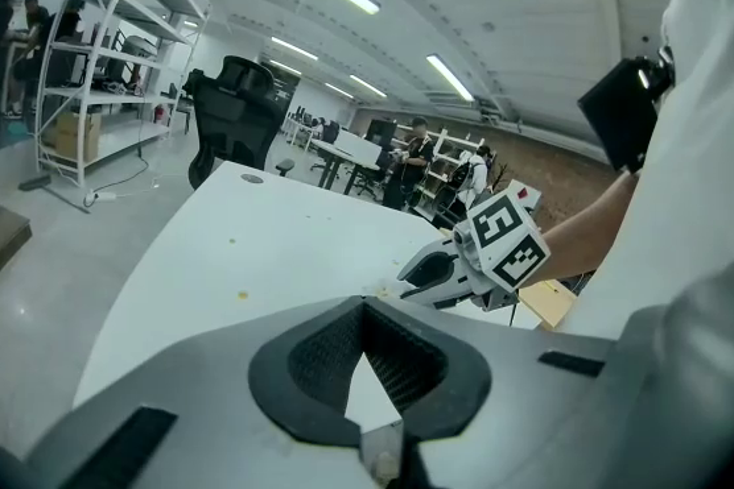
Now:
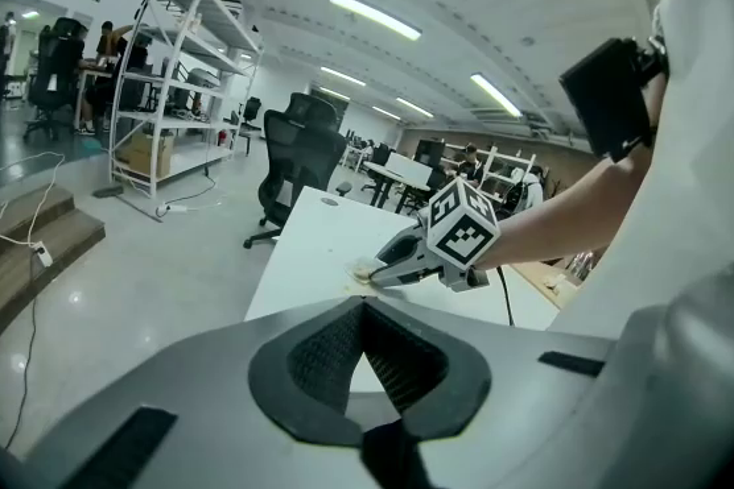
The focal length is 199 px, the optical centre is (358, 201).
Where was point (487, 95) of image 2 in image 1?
[442, 78]
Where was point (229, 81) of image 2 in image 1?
[169, 50]
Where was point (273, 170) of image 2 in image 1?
[204, 146]
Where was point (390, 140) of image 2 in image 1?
[342, 119]
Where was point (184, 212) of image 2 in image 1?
[113, 200]
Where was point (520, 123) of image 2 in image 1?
[472, 107]
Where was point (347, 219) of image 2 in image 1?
[272, 199]
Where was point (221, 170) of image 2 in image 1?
[156, 150]
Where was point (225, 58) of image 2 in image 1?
[165, 24]
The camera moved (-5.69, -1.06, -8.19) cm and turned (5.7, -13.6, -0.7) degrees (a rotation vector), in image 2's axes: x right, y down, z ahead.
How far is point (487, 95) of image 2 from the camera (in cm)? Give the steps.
Match in image 1: (442, 78)
Lens distortion: too large to triangulate
Depth ≈ 330.8 cm
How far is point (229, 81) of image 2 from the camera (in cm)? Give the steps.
Match in image 1: (169, 50)
Lens distortion: too large to triangulate
Depth ≈ 263.5 cm
